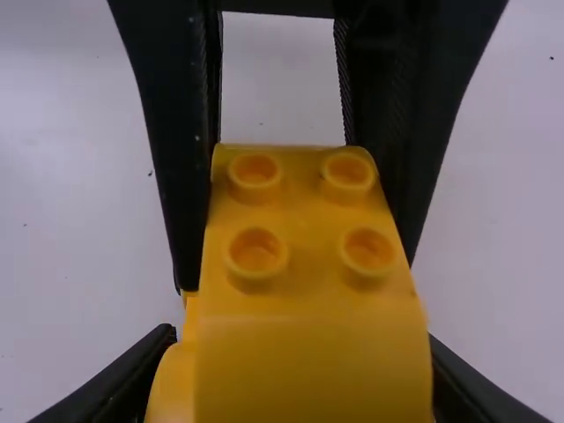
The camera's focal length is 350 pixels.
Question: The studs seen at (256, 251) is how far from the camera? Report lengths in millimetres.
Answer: Close to 58 millimetres.

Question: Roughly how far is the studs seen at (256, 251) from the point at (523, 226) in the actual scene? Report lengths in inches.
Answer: Around 5.3 inches.

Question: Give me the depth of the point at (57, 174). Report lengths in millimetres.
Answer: Depth: 148 millimetres.

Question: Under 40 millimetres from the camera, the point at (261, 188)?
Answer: no

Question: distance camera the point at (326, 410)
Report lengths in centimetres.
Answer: Roughly 5.0 centimetres from the viewpoint.

